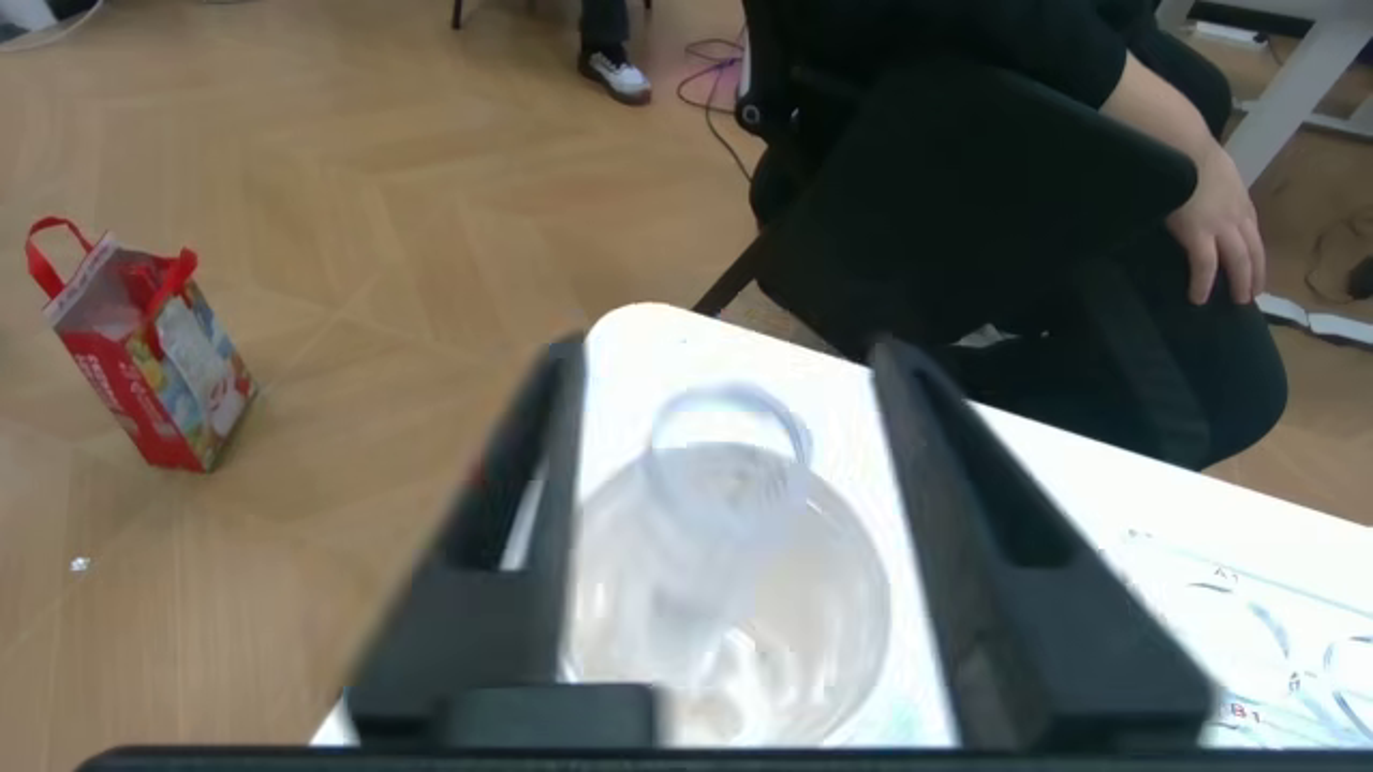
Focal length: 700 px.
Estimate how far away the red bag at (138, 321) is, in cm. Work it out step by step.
Actual size ~ 35.3 cm
Edge pixels: (101, 240), (207, 471)
Size in pixels = sqrt((207 - 101)**2 + (471 - 240)**2) = 254 px
Distance = focal length * actual size / size in pixels = 700 * 35.3 / 254 = 97.3 cm
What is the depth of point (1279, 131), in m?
1.164
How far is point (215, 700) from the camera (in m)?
0.877
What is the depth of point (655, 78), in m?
1.912
